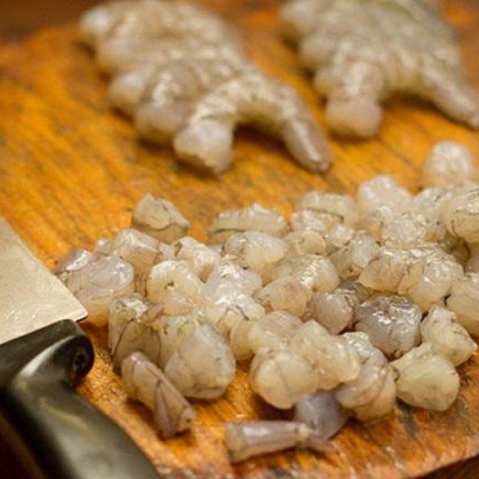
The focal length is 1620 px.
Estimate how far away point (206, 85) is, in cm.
59.6
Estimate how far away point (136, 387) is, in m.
0.466
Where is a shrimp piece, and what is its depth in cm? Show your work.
Location: (256, 111)
Endpoints: (178, 132), (314, 122)
Size in pixels = √((314 − 178)² + (132 − 122)²) = 136 px
Actual size ≈ 4.9 cm
Distance from the camera = focal length × actual size / size in pixels = 1620 × 4.9 / 136 = 58.4 cm
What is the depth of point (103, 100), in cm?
62.0
